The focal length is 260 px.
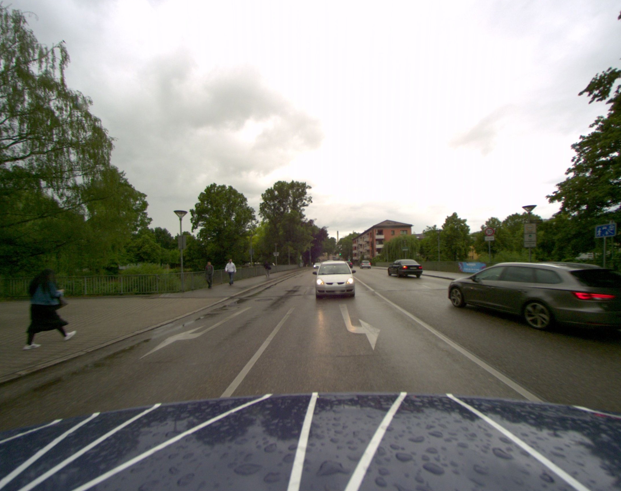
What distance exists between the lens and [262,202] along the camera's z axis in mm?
63019

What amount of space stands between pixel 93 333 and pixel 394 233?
7821cm

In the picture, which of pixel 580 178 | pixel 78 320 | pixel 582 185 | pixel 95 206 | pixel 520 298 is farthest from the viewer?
pixel 95 206

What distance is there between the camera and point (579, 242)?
70.8 ft

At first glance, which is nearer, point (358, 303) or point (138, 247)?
point (358, 303)

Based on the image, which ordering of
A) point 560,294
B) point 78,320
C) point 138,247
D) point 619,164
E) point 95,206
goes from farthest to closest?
point 138,247 > point 95,206 > point 619,164 > point 78,320 > point 560,294

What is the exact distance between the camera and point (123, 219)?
2300 cm

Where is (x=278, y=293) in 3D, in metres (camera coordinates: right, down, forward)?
(-1.69, 2.58, 13.84)

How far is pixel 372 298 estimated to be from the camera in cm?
1070

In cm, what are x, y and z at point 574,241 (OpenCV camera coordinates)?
(1836, -26, 1792)

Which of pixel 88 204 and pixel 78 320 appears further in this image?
pixel 88 204

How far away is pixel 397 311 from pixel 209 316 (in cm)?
610

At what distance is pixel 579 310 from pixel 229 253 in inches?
2327

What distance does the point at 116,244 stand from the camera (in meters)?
23.5

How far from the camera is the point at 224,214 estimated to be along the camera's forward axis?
58773 millimetres

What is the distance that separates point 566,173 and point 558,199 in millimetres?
3560

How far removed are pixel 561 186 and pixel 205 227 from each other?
5710 cm

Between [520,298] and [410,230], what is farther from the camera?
[410,230]

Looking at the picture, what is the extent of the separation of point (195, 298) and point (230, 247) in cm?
5247

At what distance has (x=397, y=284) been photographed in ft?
51.3

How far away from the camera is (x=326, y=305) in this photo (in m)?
11.1

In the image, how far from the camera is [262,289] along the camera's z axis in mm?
16098

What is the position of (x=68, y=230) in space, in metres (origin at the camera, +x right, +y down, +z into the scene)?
(-17.70, -1.05, 19.57)
